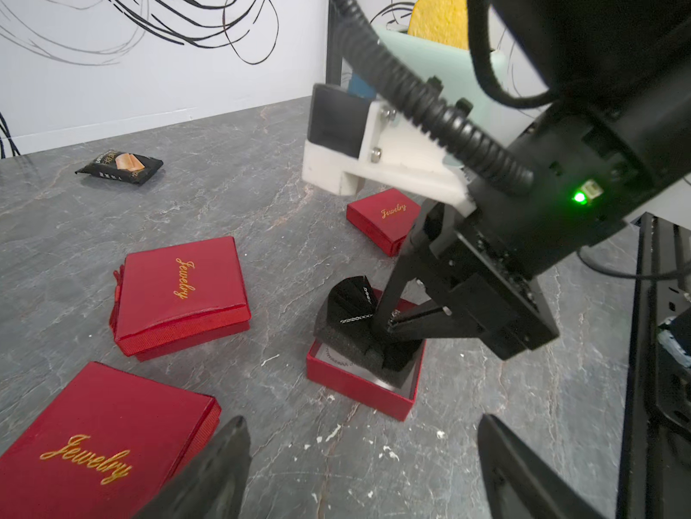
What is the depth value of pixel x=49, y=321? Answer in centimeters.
Close to 25 centimeters.
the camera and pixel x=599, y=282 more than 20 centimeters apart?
yes
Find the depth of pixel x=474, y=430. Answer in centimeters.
Its depth is about 21 centimeters.
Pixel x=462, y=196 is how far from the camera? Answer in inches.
Maybe 5 inches.
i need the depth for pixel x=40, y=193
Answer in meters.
Looks like 0.36 meters.
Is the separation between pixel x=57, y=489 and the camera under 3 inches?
no
